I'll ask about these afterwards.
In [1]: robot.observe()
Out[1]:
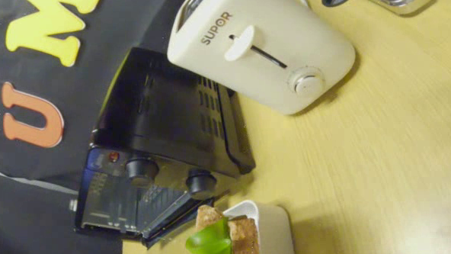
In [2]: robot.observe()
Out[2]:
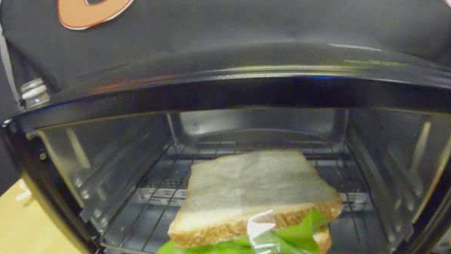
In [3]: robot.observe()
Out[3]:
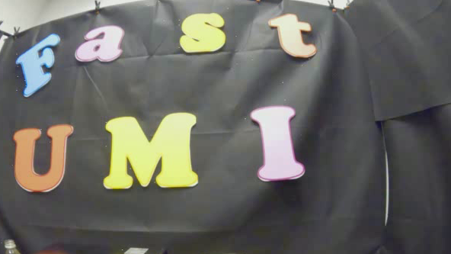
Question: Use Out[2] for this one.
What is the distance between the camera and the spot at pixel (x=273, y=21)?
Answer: 497 millimetres.

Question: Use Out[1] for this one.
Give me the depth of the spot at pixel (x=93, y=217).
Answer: 377 millimetres.

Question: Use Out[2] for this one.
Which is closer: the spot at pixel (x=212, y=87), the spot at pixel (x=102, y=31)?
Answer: The spot at pixel (x=212, y=87).

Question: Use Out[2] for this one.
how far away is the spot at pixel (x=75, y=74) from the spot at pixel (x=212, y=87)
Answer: 570 millimetres.

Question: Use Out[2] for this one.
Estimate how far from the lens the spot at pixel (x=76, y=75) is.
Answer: 514 millimetres.

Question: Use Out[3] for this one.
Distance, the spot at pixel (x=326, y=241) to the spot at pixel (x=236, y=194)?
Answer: 415 millimetres.

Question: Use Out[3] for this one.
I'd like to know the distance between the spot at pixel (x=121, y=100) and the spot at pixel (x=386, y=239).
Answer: 1275 millimetres.

